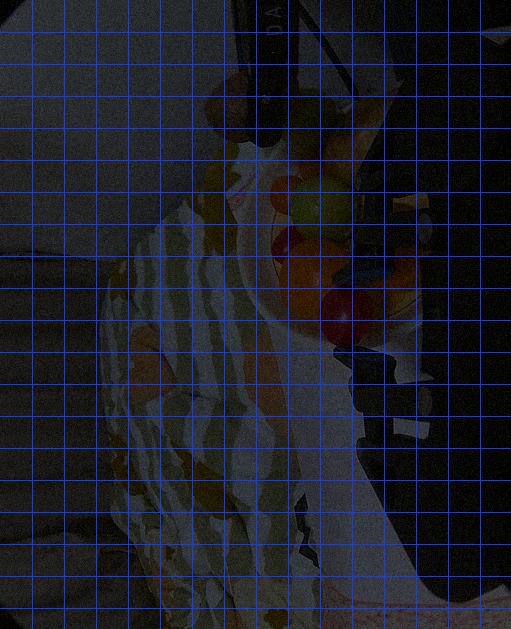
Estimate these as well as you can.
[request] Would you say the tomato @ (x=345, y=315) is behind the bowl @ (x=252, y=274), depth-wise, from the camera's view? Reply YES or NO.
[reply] NO.
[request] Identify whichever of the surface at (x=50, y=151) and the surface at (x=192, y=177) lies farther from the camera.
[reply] The surface at (x=192, y=177).
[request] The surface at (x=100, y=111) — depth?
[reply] Around 49.0 cm.
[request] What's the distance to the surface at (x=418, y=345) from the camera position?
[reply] Around 19.0 cm.
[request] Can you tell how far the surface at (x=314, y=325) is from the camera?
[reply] Around 21.8 cm.
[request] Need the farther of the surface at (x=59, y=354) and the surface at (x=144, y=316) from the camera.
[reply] The surface at (x=59, y=354).
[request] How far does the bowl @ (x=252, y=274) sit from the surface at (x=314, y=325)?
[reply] Around 7.4 cm.
